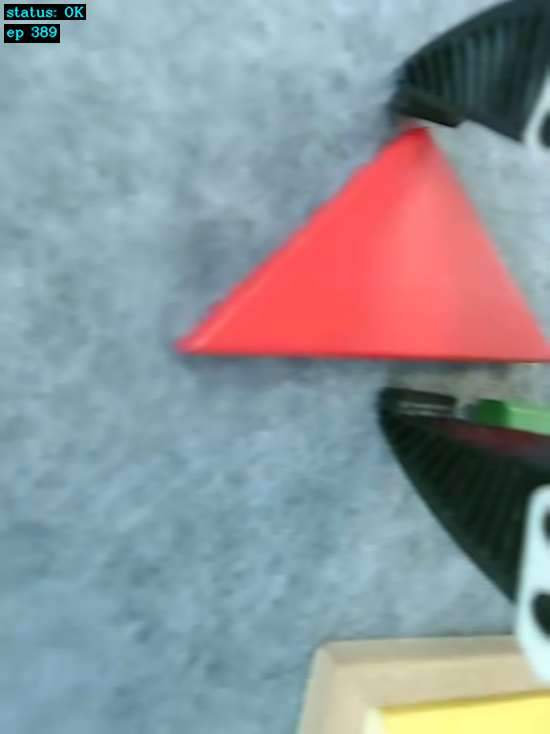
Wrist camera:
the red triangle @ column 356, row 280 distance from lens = 10 cm
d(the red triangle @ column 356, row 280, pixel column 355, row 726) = 9 cm
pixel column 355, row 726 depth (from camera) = 11 cm
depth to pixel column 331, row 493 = 11 cm
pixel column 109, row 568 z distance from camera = 9 cm
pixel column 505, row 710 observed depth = 13 cm
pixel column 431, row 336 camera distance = 11 cm
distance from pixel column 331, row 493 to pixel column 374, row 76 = 9 cm
